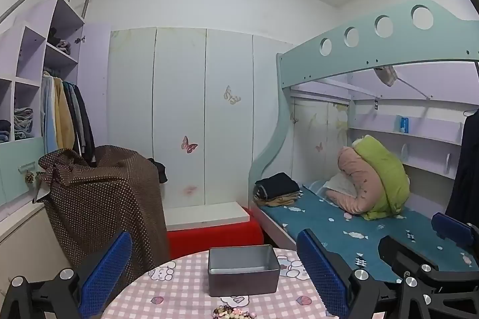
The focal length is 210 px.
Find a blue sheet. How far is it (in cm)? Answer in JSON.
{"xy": [345, 233], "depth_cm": 104.9}
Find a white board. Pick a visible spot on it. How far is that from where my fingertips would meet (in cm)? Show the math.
Where the fingertips would meet: pixel (215, 227), depth ≈ 13.1 cm
White board: pixel (228, 53), depth ≈ 148.6 cm
Ahead = object depth - fingertip depth = 148.6 - 13.1 = 135.5 cm
Right of the fingertips ≈ 10.4 cm
Down from the fingertips ≈ -101.8 cm
Total distance = √(ahead² + right² + down²) = √(135.5² + 10.4² + (-101.8)²) = 169.8 cm
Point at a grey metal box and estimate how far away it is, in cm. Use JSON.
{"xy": [228, 279], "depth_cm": 36.4}
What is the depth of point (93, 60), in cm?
119.1
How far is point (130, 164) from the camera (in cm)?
97.4
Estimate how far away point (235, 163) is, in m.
1.709
